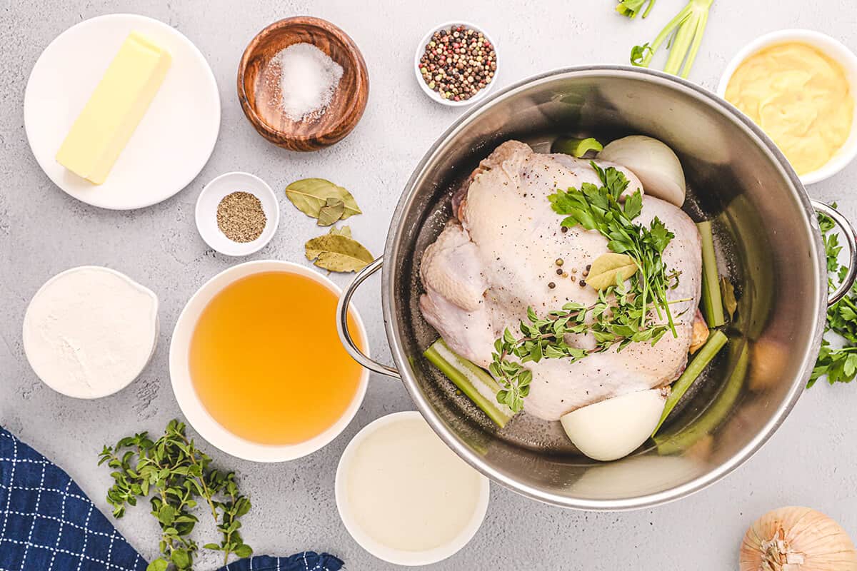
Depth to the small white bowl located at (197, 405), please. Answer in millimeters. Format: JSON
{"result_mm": 853}
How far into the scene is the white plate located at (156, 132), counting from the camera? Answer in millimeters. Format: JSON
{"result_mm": 882}
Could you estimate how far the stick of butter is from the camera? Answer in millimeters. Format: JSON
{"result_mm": 857}
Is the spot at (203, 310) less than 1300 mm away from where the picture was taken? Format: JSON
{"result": true}
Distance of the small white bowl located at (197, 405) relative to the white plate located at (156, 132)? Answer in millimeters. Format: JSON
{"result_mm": 225}
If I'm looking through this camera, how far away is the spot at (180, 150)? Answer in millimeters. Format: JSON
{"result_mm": 878}
